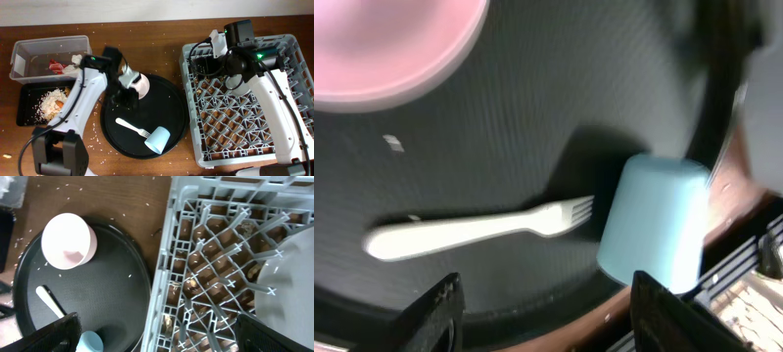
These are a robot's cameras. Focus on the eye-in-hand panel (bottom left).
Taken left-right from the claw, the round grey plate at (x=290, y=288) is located 203 mm to the right.
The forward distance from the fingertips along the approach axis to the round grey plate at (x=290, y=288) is 131 mm.
